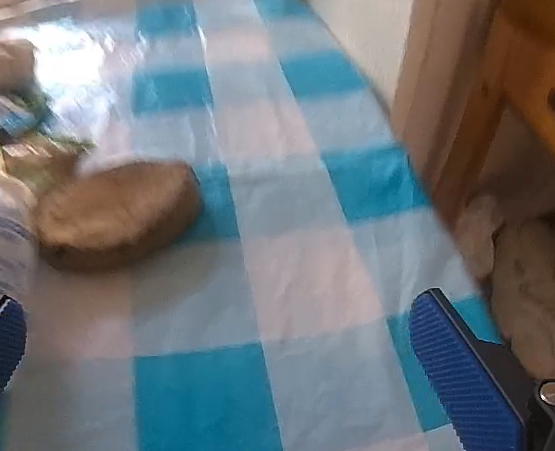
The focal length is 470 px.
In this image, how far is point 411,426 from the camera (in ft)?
0.568

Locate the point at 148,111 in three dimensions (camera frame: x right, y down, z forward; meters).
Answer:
(-0.085, -0.075, 0.296)

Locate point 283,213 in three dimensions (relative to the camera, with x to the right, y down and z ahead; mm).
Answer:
(3, -6, 245)

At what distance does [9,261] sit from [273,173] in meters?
0.149

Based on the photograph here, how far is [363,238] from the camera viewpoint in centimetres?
23.6

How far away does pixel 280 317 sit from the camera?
0.674ft

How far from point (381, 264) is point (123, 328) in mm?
124

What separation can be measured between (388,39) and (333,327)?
0.677ft

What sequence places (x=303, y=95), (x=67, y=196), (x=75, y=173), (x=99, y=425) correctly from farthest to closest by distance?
(x=303, y=95) → (x=75, y=173) → (x=67, y=196) → (x=99, y=425)

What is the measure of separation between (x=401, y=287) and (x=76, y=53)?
0.309 meters

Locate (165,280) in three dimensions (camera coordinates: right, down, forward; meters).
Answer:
(-0.051, 0.026, 0.214)

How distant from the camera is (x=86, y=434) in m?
0.162

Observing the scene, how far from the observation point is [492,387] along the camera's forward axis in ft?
0.255

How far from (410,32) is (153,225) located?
0.201 m

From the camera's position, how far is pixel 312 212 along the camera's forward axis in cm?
24.6

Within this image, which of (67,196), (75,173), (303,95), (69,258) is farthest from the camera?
(303,95)

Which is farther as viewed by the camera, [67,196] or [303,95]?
[303,95]

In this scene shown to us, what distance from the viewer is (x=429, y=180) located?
1.303ft

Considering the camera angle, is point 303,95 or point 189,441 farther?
point 303,95

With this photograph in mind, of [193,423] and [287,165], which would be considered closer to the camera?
[193,423]

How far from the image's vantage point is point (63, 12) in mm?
387

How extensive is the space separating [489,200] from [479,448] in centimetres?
36.2

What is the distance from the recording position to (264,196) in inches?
9.94
